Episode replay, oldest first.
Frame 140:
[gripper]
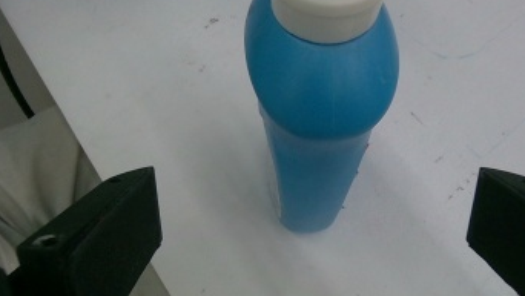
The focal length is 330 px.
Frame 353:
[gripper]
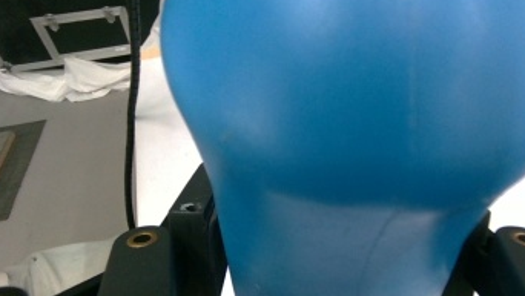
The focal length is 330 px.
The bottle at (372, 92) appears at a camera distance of 0.04 m.
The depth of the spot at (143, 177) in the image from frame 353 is 0.39 m.
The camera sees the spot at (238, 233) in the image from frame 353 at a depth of 0.06 m.
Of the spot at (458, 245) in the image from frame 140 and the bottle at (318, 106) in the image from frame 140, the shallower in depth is the bottle at (318, 106) in the image from frame 140.
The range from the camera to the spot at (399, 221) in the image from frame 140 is 0.24 m.
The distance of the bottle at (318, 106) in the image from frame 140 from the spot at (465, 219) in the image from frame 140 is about 0.20 m.
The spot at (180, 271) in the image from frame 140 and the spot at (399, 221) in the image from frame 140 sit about 0.16 m from each other.
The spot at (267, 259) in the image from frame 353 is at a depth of 0.06 m.
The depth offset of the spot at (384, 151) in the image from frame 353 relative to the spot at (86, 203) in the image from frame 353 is -1.18 m.
